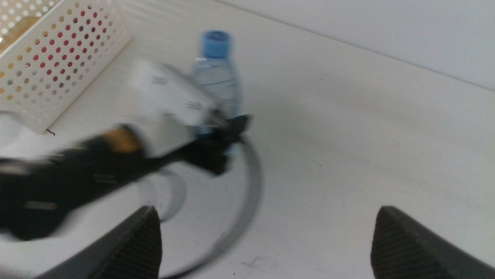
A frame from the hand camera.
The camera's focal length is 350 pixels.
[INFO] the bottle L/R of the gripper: left
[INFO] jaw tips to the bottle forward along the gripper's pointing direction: 13 in
